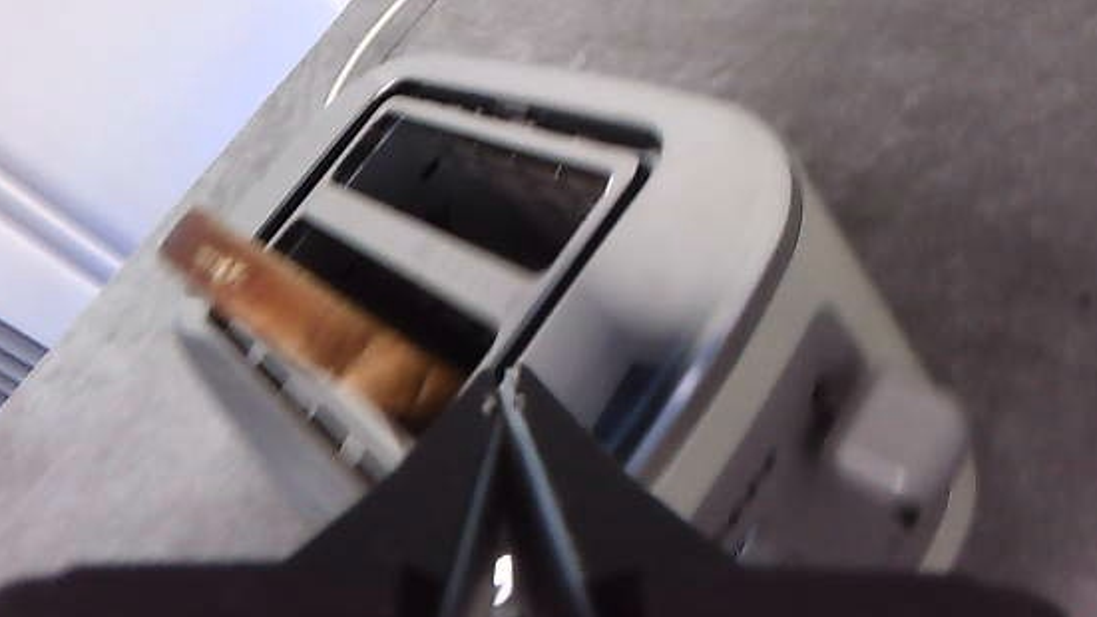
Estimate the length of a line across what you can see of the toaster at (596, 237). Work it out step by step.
Physical size: about 27.5 cm
Opposite edges: (357, 79), (974, 488)
Size in pixels = sqrt((974 - 357)^2 + (488 - 79)^2) = 740 px
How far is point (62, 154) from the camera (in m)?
1.296
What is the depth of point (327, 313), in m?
0.247
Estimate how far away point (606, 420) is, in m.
0.201
